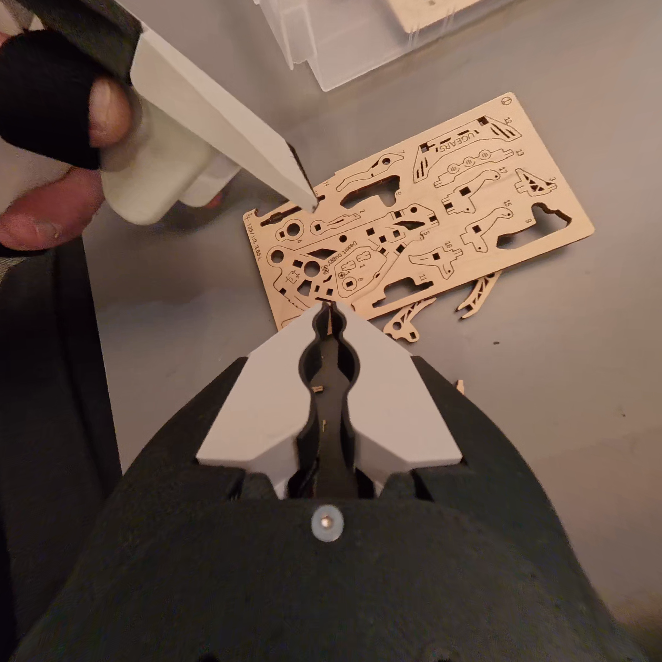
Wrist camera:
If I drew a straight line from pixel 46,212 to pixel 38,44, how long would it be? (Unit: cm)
6.4
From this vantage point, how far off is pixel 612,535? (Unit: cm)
12.2
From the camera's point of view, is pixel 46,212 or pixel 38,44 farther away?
pixel 46,212
